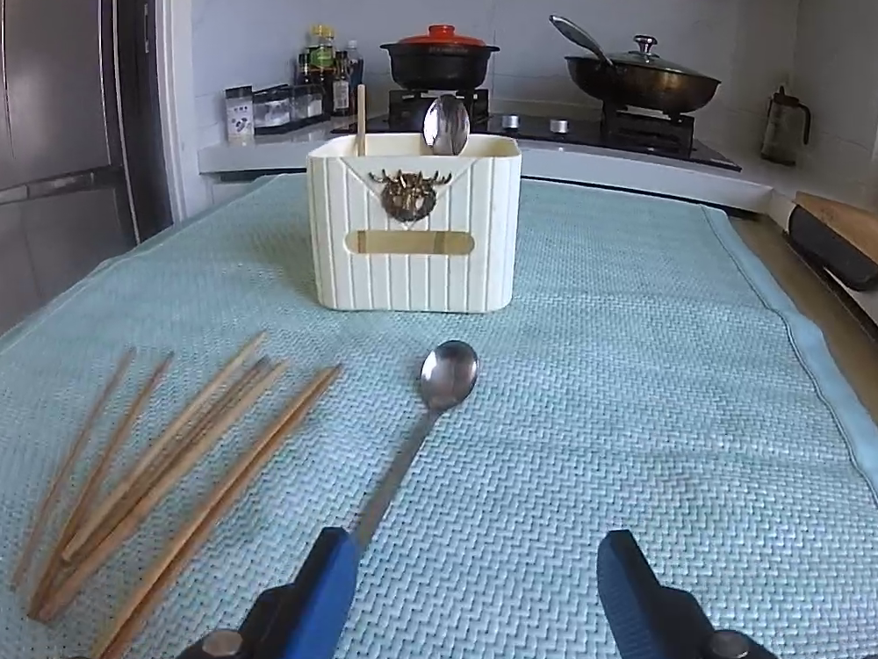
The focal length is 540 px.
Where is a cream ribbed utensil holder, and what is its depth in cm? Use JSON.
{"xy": [413, 235], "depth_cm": 38.4}
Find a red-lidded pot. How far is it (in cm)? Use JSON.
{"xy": [440, 54], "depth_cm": 91.2}
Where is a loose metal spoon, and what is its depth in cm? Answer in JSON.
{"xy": [449, 374], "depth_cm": 31.9}
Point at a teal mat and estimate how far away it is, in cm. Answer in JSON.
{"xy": [658, 401], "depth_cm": 33.2}
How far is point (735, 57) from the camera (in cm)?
104.7
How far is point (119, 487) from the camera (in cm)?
24.0
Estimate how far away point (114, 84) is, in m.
0.736
